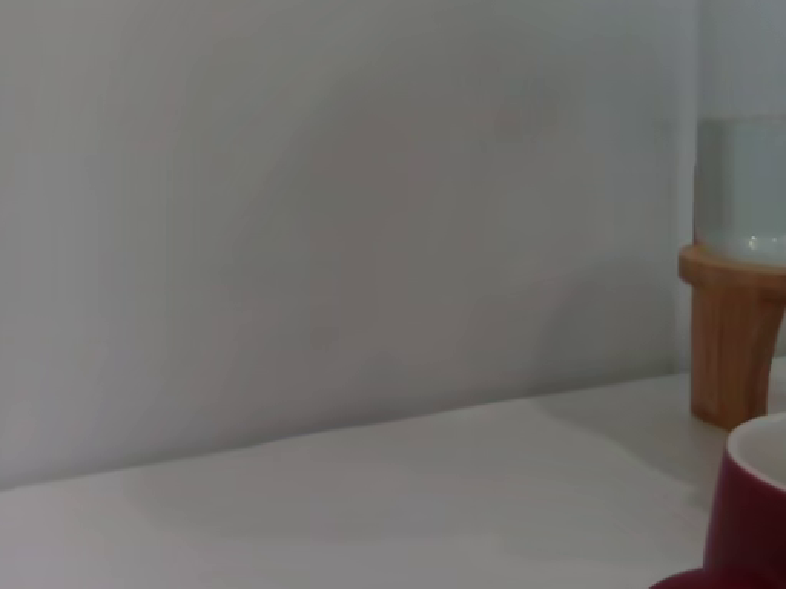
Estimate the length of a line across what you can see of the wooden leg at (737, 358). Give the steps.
Real span ≈ 4.1 cm
Endpoints: (693, 358), (771, 358)
Span in pixels = 771 − 693 = 78 px
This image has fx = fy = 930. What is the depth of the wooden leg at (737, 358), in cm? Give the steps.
Distance from the camera = focal length × real span / span in pixels = 930 × 4.1 / 78 = 48.9 cm
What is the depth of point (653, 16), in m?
0.572
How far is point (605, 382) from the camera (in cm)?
60.1
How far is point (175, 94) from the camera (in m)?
0.468
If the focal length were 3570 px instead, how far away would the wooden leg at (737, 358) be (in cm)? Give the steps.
Distance from the camera = focal length × real span / span in pixels = 3570 × 4.1 / 78 = 187.7 cm
